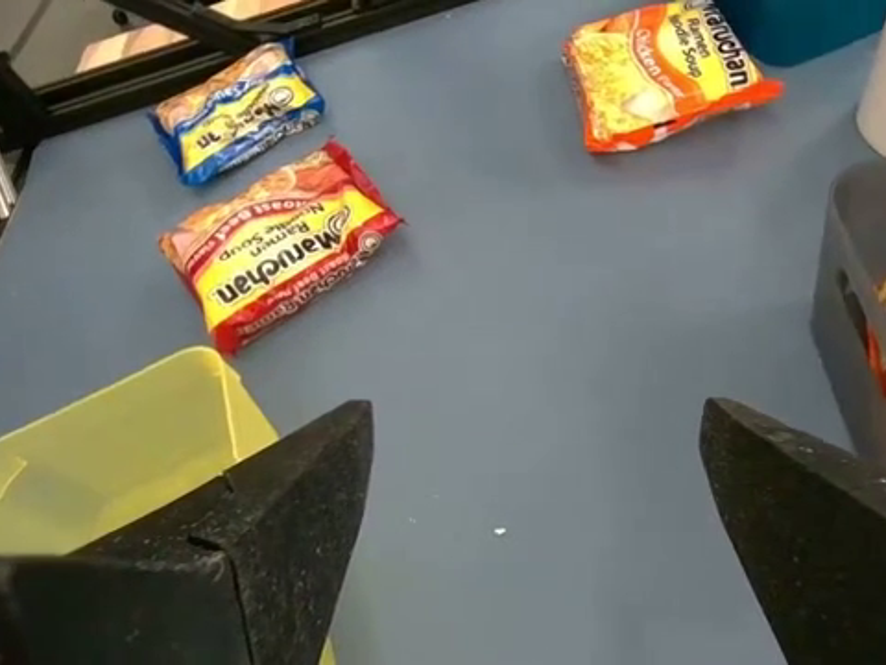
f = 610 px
Q: To stop the red packet at x=277, y=246 from being pushed sideways into the orange packet at x=670, y=74, which side of the red packet at x=277, y=246 should a stopper go on, left or right, as the camera sees it? Return JSON.
A: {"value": "right"}
Q: Which appears later when sweeping across the photo from left to right, the orange packet at x=670, y=74 or the red packet at x=277, y=246? Return JSON.
A: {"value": "the orange packet"}
